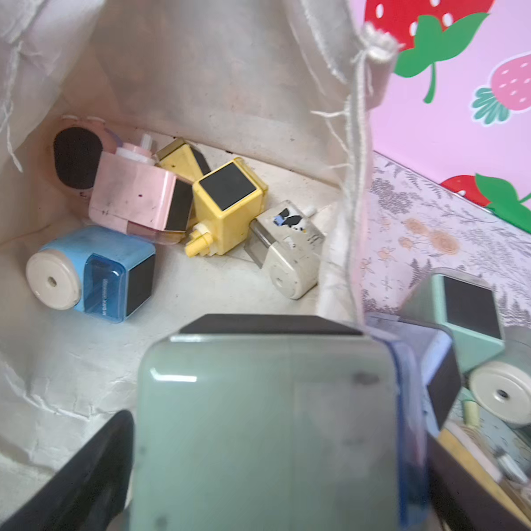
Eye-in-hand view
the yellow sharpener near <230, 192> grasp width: 66 millimeters.
